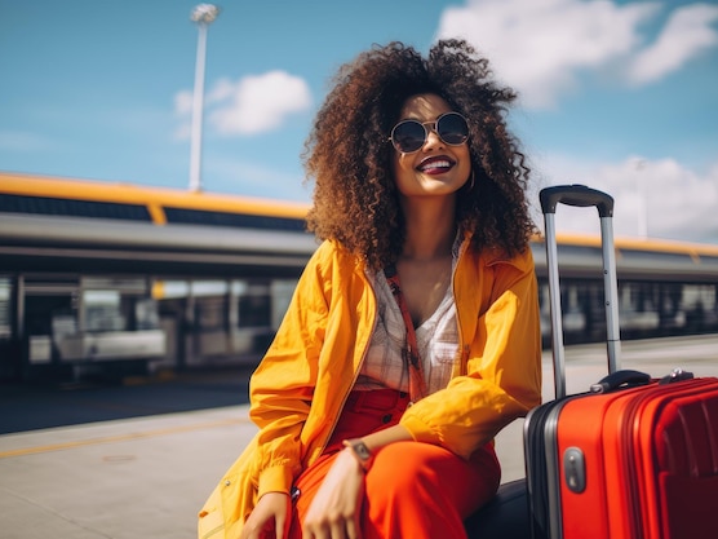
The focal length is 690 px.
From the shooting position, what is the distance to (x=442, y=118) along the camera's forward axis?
174 centimetres

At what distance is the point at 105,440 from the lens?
5.75m

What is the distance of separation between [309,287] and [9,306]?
11.2 meters

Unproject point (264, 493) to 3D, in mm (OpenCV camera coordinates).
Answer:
(-204, 481, 1477)

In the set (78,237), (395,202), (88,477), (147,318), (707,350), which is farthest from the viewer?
(147,318)

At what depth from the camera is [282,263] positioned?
12444 millimetres

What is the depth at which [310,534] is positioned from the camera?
1345 mm

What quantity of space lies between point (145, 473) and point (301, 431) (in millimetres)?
3214

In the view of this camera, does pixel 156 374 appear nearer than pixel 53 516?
No

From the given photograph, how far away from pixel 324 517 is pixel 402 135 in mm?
949

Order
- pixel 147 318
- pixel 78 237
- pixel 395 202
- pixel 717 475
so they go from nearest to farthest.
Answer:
1. pixel 717 475
2. pixel 395 202
3. pixel 78 237
4. pixel 147 318

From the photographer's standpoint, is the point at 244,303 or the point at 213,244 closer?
the point at 213,244

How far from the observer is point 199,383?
11.0 metres

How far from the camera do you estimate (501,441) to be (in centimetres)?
514

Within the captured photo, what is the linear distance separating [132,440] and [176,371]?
775cm

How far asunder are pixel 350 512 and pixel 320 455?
294mm

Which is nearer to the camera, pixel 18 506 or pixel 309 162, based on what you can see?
pixel 309 162

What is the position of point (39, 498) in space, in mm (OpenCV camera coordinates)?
(-1805, 1290, 3859)

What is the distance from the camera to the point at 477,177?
1.85 metres

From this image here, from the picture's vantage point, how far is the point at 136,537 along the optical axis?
3118 mm

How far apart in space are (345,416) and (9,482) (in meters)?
3.46

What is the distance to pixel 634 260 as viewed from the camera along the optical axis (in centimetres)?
675

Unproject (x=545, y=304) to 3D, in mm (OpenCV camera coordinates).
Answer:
(4233, 790, 15659)
